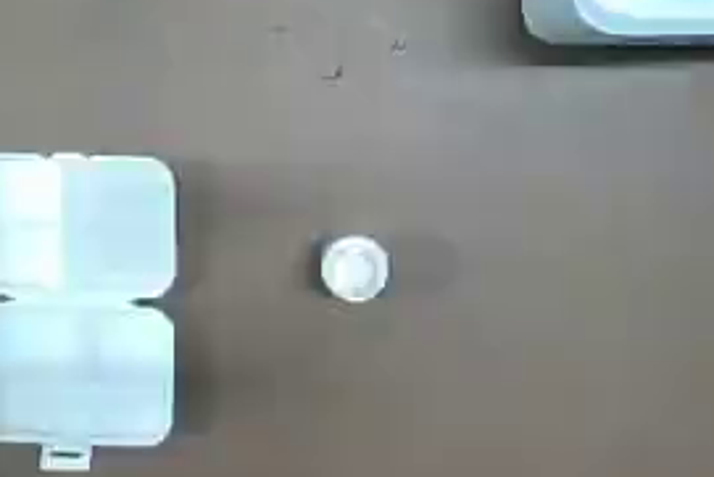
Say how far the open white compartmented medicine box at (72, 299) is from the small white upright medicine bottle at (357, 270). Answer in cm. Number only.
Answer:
15.3
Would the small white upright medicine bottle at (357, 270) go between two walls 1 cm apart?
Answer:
no
